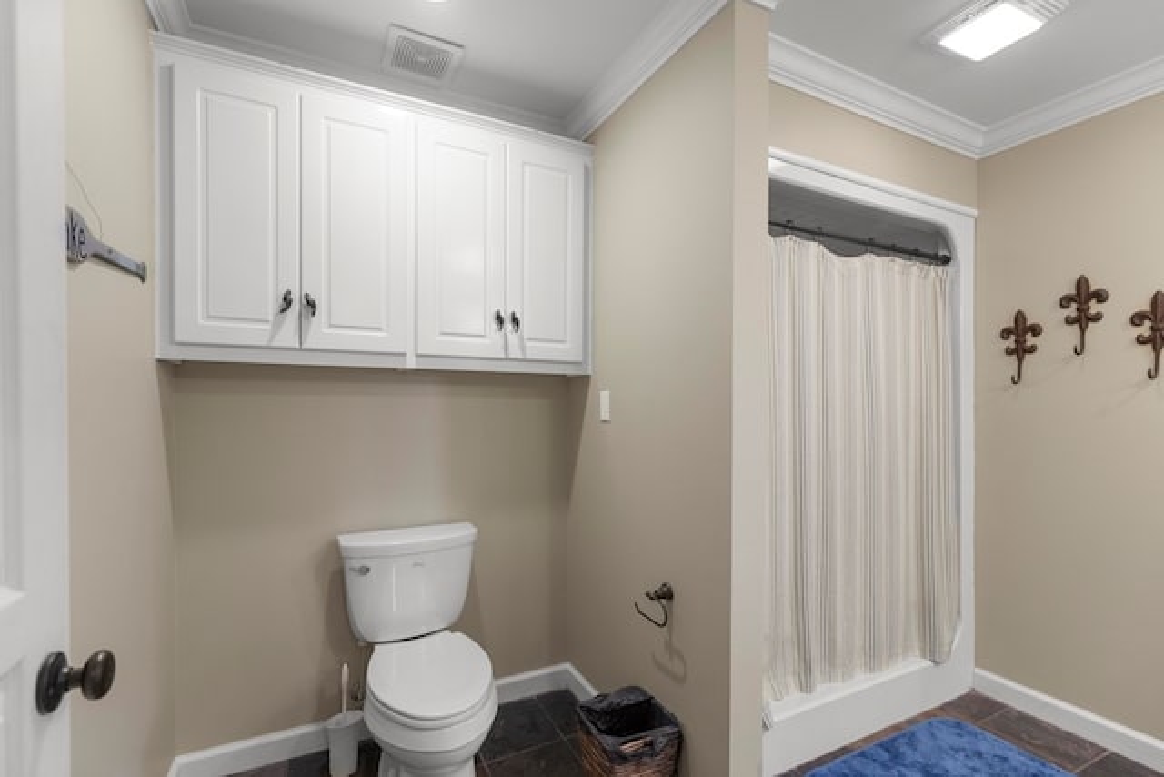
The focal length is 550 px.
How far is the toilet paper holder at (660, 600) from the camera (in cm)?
179.4
